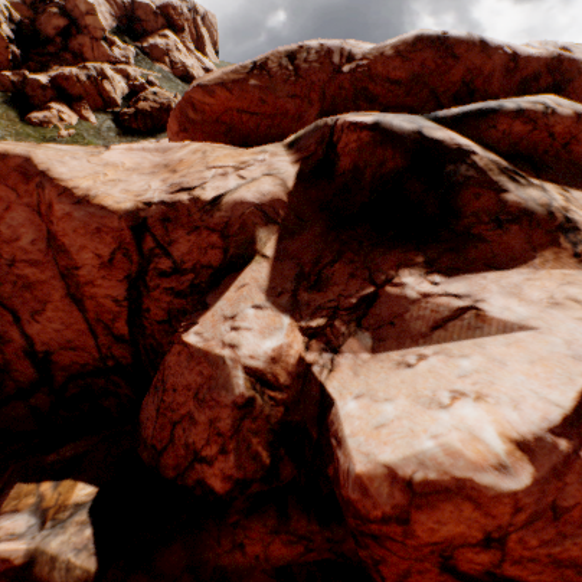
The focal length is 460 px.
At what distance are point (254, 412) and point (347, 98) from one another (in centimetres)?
1635

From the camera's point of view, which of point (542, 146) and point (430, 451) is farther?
point (542, 146)

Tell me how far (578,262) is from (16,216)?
750 inches

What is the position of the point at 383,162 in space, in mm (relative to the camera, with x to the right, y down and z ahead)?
(3244, -4543, 15936)

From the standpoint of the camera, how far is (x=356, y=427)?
9963mm

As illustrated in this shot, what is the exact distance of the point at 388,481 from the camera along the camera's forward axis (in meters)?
8.47

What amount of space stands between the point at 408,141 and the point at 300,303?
23.4ft

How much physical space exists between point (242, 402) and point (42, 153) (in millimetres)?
13096

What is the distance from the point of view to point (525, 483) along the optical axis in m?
7.64

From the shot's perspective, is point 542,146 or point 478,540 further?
point 542,146

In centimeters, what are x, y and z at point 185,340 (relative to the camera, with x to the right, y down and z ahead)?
(-288, 132, 1257)

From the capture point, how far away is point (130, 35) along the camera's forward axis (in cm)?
7434

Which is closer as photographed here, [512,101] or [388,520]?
[388,520]

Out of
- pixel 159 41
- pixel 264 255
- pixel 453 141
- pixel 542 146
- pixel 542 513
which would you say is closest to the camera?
pixel 542 513

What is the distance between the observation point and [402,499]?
8242 millimetres

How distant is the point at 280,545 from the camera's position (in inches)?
412

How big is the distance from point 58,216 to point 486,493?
596 inches

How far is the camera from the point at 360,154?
16418 mm

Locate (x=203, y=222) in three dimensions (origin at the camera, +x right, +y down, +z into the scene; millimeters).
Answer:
(-2961, -2346, 15457)

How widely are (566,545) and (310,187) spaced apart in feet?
42.8

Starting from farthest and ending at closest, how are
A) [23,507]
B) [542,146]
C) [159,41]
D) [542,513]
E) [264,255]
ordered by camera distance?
[159,41] > [542,146] > [264,255] > [23,507] > [542,513]

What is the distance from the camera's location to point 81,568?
398 inches

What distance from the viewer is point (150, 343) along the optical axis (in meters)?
16.1
